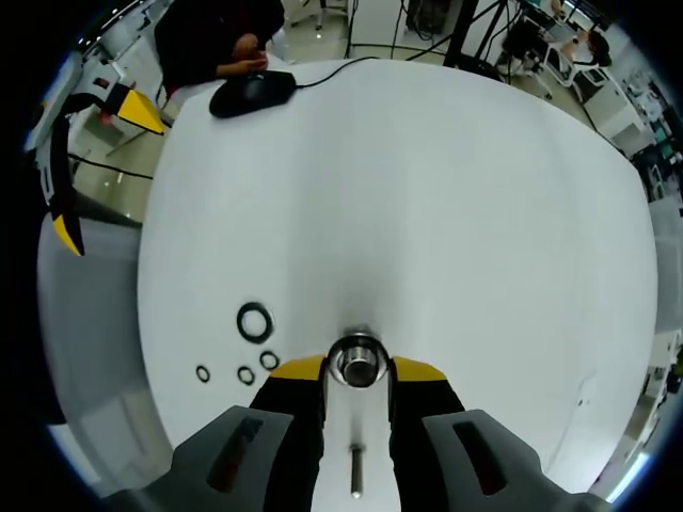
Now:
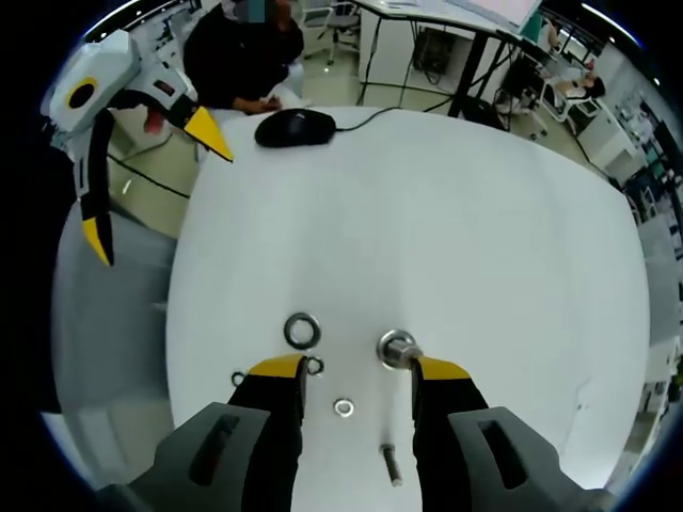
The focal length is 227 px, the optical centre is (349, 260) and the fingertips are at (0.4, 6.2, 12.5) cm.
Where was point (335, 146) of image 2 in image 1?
[294, 107]
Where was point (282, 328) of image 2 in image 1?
[235, 318]
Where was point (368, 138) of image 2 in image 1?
[334, 93]
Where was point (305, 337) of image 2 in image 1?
[258, 329]
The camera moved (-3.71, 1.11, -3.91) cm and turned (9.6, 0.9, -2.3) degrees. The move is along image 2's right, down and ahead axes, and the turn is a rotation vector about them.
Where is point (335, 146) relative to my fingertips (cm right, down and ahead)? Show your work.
In image 1: (294, 107)
Lens distortion: too large to triangulate
Depth ~ 26.2 cm
Right of the camera ~ -1.8 cm
Down from the camera ~ -14.5 cm
From the fingertips = (right, down, depth) - fingertips = (-1.8, -14.5, 26.2) - (0.4, 6.2, 12.5) = (-2.2, -20.7, 13.7) cm
Would closing now pinch that exact spot? no
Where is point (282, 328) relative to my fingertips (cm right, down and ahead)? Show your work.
In image 1: (235, 318)
Lens distortion: too large to triangulate
Depth ~ 20.0 cm
Right of the camera ~ -6.4 cm
Down from the camera ~ 6.3 cm
From the fingertips = (right, down, depth) - fingertips = (-6.4, 6.3, 20.0) - (0.4, 6.2, 12.5) = (-6.8, 0.1, 7.5) cm
Would closing now pinch that exact spot? no
